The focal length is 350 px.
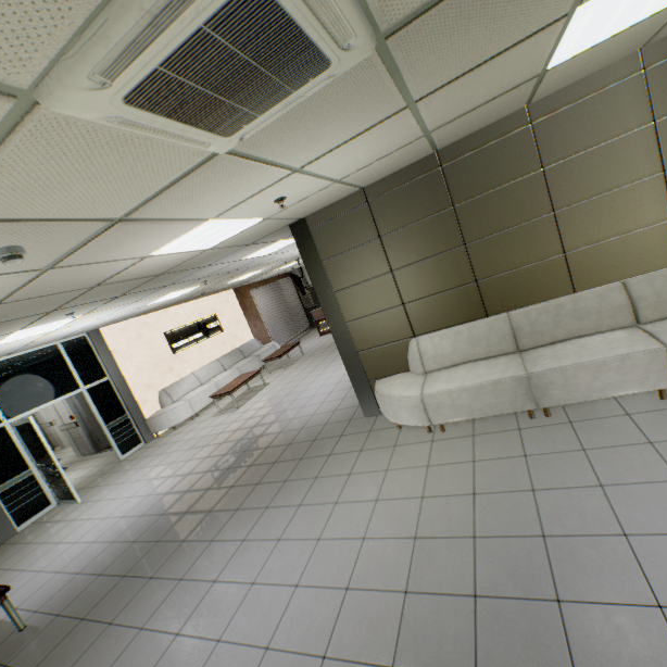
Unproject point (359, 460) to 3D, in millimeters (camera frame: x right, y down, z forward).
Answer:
(338, 1677, 4572)

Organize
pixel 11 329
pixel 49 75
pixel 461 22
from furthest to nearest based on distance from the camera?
pixel 11 329
pixel 461 22
pixel 49 75

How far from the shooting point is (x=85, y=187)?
1865 mm

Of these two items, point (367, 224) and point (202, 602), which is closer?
point (202, 602)

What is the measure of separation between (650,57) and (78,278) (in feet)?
20.0

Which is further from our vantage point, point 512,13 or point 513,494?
point 513,494

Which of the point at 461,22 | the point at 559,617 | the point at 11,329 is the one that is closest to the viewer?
the point at 461,22

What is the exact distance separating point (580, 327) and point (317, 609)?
4.01 metres

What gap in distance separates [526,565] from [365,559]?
1.27 m

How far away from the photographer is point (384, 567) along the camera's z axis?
9.37 ft

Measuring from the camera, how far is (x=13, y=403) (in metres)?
7.21

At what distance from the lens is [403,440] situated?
4.62 metres

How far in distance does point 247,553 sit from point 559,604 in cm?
285

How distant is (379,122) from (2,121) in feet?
7.35

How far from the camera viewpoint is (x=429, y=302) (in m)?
4.86

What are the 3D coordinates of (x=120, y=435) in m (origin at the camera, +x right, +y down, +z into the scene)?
(-5.49, 2.62, 8.88)

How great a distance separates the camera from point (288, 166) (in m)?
2.82

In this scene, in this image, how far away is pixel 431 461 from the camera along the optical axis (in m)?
3.97

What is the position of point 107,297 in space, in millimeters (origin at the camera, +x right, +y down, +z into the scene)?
(-3384, -540, 5195)

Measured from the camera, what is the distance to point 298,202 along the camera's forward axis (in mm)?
4095

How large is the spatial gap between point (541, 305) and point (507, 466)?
2044 millimetres

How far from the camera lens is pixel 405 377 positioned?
4.97 meters

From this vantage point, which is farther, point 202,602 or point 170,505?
point 170,505
